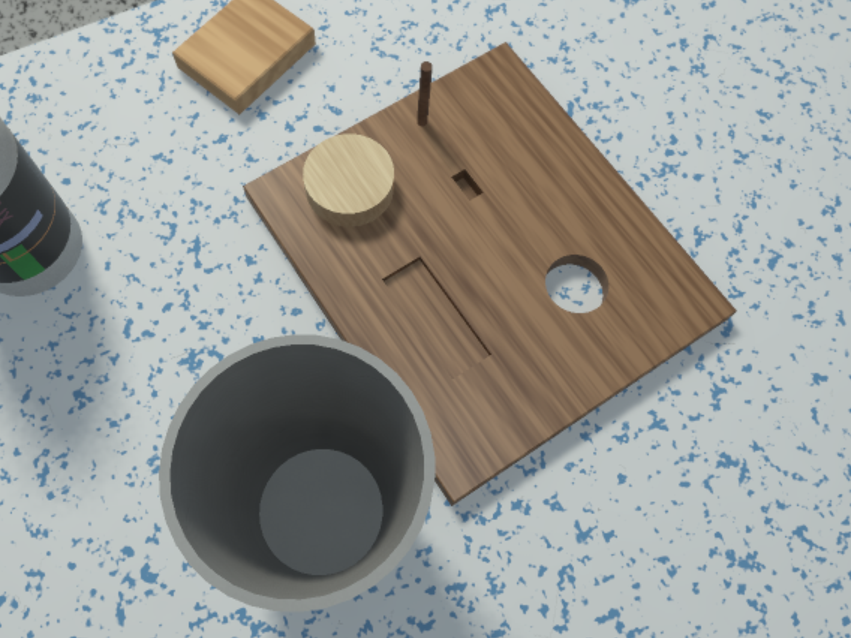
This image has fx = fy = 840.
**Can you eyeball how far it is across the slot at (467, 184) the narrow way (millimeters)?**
~7 millimetres

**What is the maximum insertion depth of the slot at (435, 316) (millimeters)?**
~3 millimetres

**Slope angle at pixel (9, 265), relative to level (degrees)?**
~90°

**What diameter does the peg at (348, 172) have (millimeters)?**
~38 millimetres

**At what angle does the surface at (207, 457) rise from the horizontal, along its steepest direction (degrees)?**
~83°

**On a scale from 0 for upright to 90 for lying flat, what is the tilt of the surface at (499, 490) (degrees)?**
~90°

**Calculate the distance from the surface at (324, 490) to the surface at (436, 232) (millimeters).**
~116 millimetres

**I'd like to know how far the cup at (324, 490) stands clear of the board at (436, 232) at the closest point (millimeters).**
~15 millimetres

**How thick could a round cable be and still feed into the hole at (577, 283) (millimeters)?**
~26 millimetres

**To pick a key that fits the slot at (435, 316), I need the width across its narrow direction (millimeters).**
~19 millimetres

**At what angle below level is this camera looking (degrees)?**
~70°

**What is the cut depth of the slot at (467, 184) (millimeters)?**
~8 millimetres

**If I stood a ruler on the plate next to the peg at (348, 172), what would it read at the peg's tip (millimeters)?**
~12 millimetres

